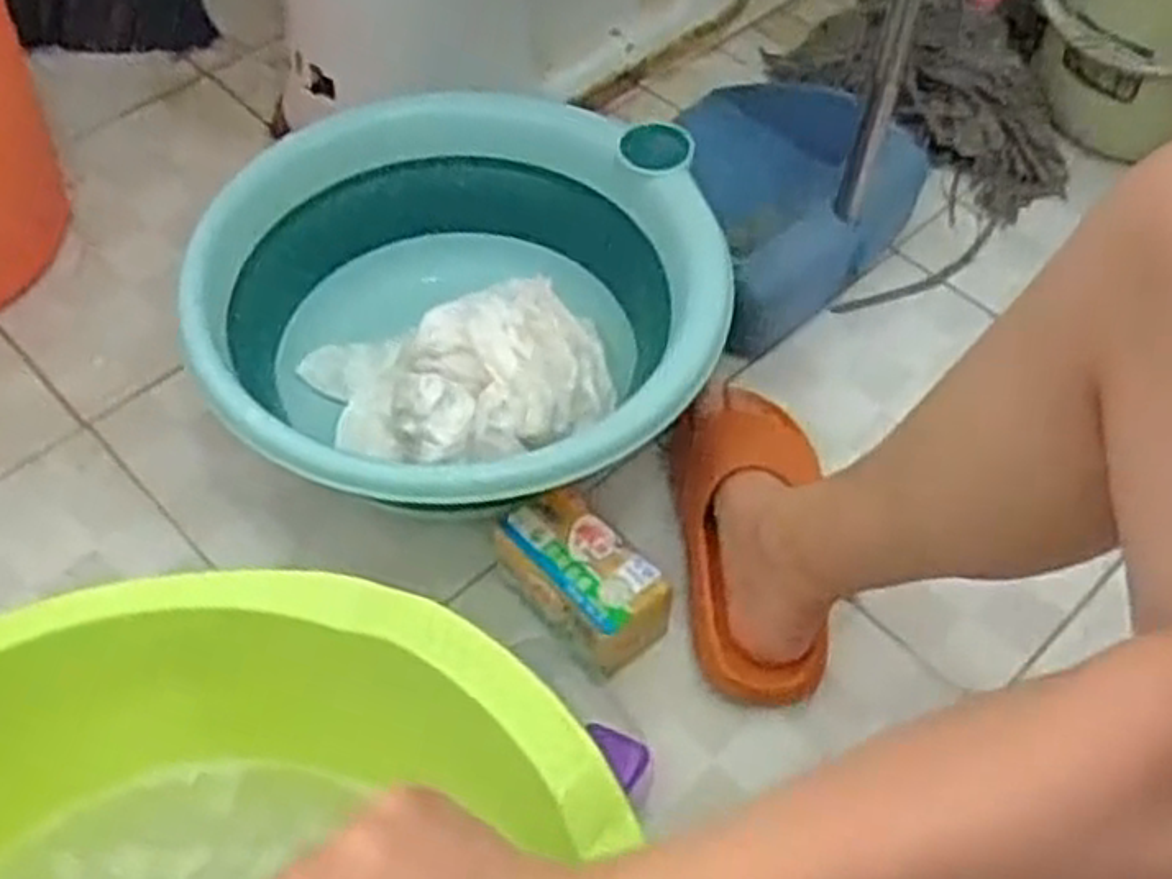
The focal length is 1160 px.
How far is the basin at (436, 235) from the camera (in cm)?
83.7
